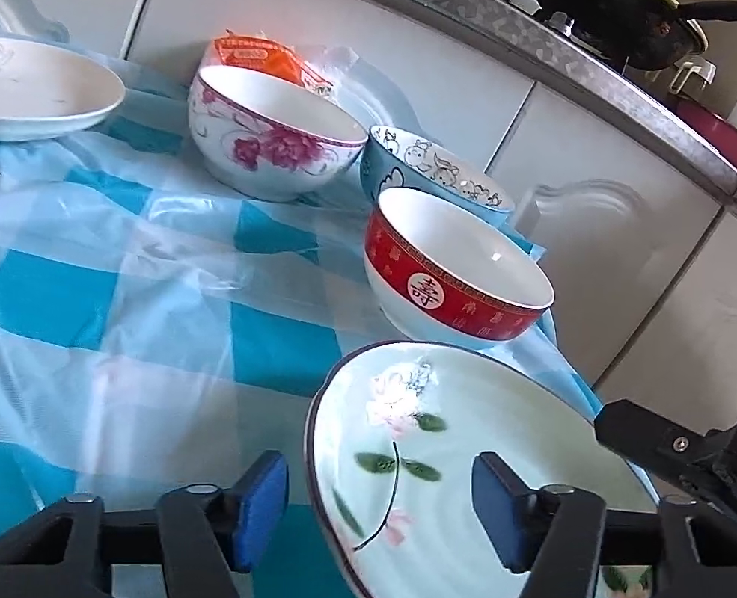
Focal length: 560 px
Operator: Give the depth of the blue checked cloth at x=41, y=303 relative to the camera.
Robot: 17.3cm
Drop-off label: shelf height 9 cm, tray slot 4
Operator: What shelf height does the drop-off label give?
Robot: 9 cm
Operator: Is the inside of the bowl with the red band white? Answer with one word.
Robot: Yes
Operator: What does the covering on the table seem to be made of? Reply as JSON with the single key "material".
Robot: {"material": "plastic"}
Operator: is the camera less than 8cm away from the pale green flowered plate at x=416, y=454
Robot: nope
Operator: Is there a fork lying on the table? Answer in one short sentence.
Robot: No, there is no fork on the table.
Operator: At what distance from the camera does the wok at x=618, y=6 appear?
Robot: 58.6cm
